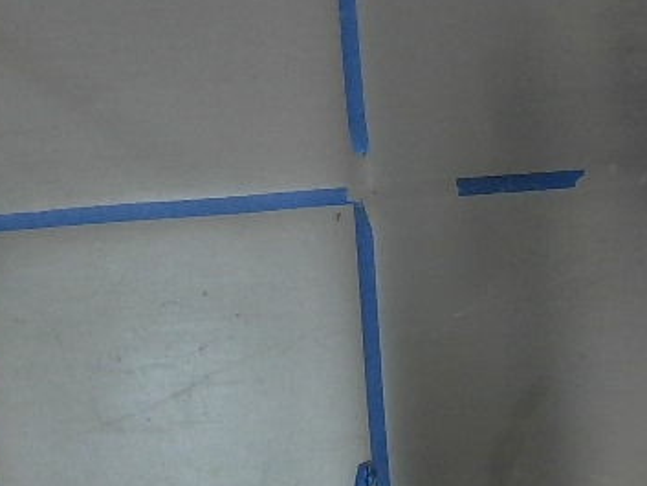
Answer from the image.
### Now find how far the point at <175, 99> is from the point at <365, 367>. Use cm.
Around 19.0 centimeters.

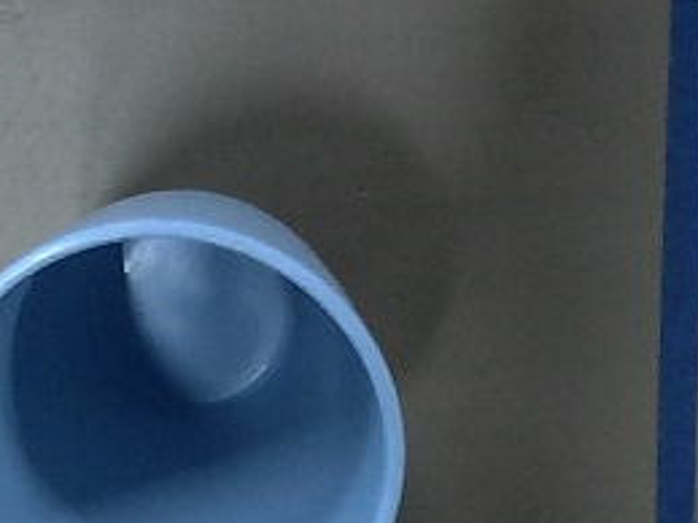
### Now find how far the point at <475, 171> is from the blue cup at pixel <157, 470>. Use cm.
Around 10.2 centimeters.

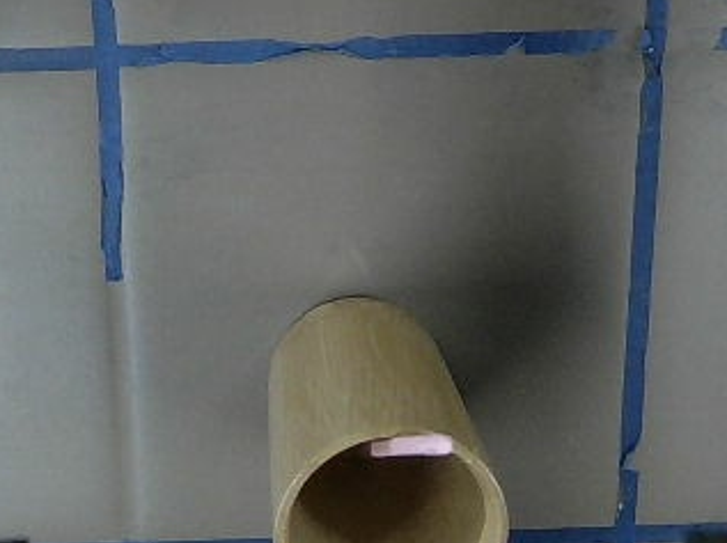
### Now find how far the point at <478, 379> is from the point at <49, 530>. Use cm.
Around 21.6 centimeters.

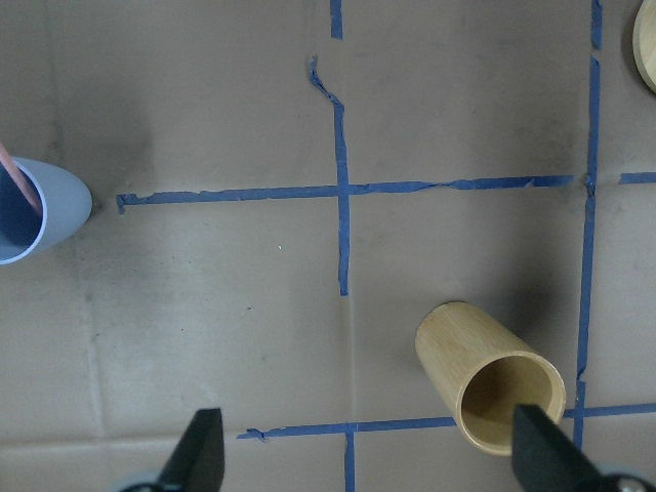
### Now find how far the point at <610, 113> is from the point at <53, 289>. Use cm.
Around 54.6 centimeters.

